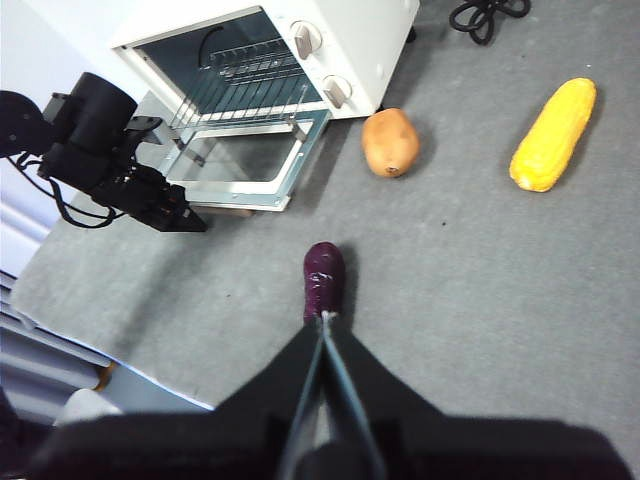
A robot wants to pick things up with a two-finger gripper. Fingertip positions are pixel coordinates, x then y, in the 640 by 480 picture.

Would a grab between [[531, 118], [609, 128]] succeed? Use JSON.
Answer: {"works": true}

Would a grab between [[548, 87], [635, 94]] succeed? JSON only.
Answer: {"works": false, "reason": "slips"}

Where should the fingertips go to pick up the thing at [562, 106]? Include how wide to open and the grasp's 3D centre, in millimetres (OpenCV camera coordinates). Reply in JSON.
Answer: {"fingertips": [[519, 134], [600, 152]], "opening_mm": 78, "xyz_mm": [225, -93, 443]}

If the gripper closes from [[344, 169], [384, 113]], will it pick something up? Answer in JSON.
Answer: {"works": false, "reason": "slips"}

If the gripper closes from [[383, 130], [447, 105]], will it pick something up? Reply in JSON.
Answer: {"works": false, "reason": "finger_hits_object"}

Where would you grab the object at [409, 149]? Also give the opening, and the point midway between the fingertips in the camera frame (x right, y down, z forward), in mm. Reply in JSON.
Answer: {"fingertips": [[361, 160], [427, 136]], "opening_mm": 81, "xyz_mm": [76, -104, 521]}

